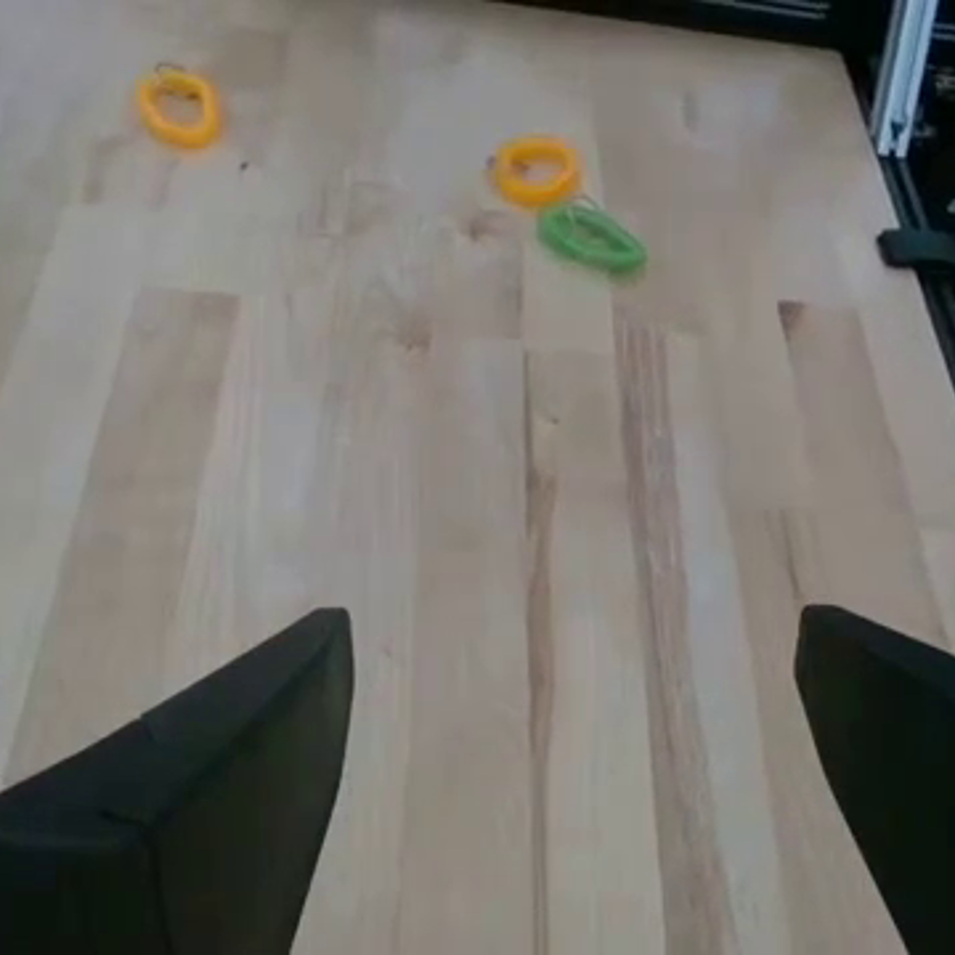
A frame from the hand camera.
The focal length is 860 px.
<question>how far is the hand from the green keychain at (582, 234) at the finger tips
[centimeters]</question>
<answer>39.0</answer>
